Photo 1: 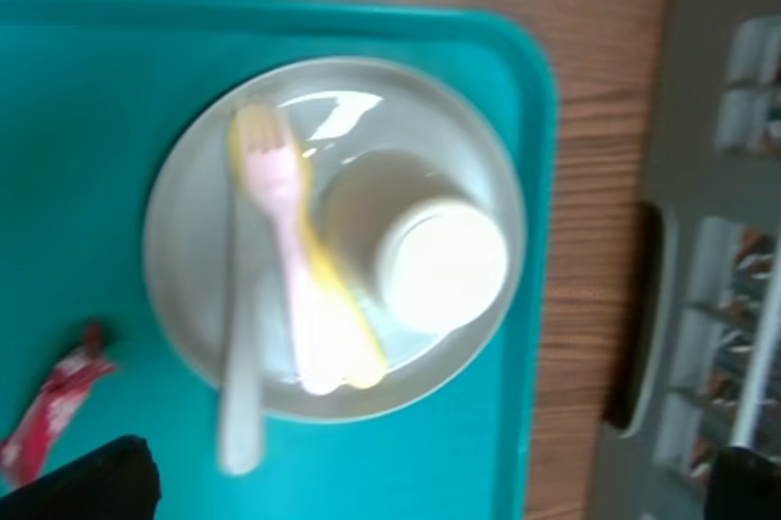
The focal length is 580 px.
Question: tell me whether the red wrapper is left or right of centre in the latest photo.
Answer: Left

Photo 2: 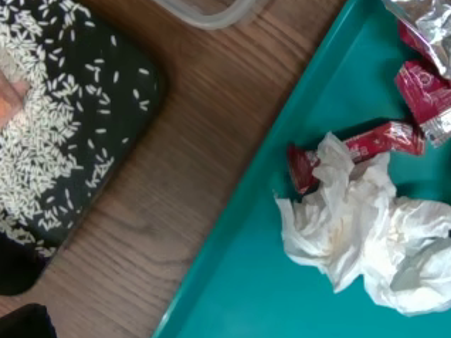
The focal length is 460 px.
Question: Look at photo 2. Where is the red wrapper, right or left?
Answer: Right

